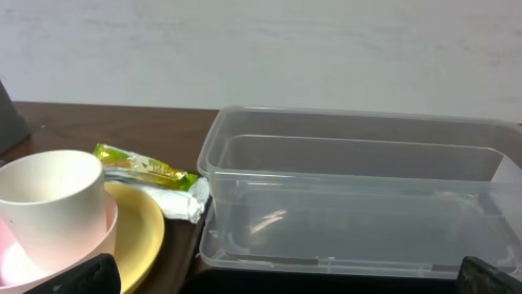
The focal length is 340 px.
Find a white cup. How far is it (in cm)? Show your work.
Location: (53, 176)
Edges: (30, 156), (88, 250)
Apparent size = sqrt((88 - 30)^2 + (250 - 156)^2) = 110 px
Physical size ≈ 9.0 cm
Depth = focal length * physical size / apparent size = 340 * 9.0 / 110 = 27.8 cm
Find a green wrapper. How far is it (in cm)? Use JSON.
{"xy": [128, 165], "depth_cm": 39.1}
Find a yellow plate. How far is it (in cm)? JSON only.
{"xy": [140, 235], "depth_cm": 31.3}
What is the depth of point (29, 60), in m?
0.574
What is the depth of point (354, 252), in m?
0.306
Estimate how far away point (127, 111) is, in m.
0.589
